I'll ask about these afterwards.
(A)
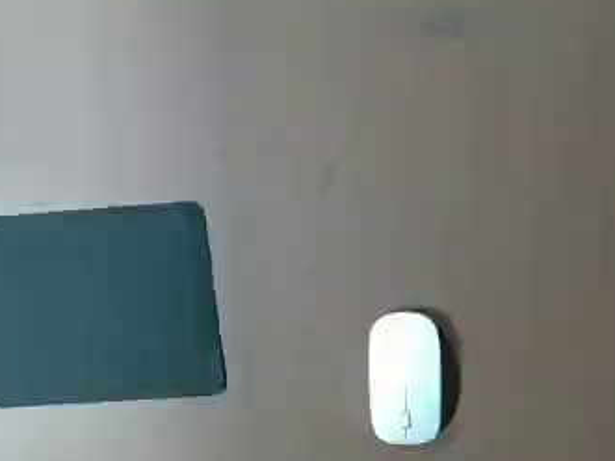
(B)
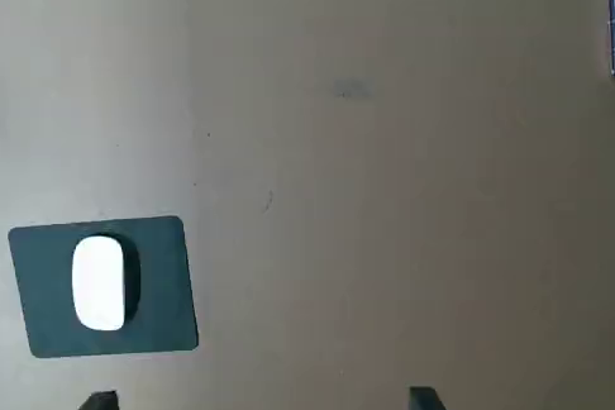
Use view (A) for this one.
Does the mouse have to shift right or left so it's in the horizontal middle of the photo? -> left
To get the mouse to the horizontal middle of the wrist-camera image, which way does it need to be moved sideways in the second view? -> right
